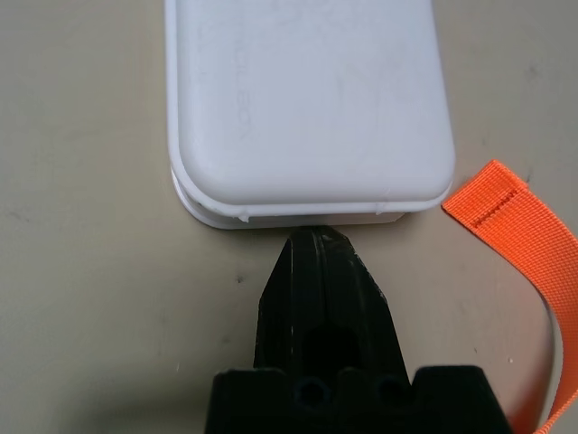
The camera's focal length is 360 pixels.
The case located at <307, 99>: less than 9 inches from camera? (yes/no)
Yes
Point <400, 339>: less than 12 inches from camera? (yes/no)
Yes
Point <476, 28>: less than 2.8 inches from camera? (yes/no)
No
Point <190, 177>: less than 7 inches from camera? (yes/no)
Yes
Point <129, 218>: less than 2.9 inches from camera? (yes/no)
No
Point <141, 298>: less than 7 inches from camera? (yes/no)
Yes
